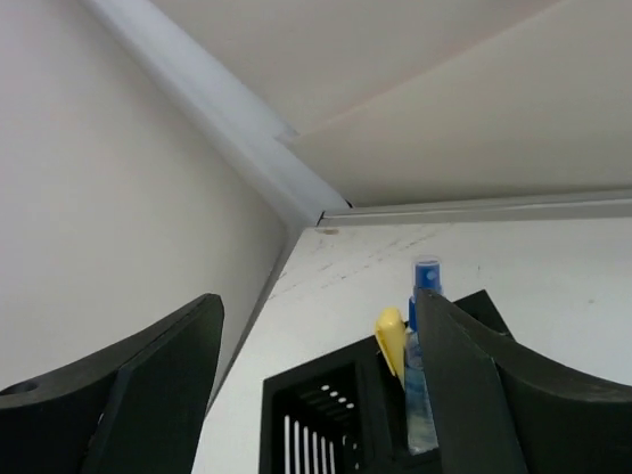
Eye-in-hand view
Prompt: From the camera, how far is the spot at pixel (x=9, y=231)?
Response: about 47.0 cm

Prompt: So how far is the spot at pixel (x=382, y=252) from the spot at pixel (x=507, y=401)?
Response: about 49.7 cm

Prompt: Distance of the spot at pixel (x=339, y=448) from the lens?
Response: about 37.4 cm

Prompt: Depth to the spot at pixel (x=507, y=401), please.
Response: about 7.0 cm

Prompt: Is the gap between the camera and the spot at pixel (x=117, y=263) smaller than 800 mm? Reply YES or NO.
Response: YES

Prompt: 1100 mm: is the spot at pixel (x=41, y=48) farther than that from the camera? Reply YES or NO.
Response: NO

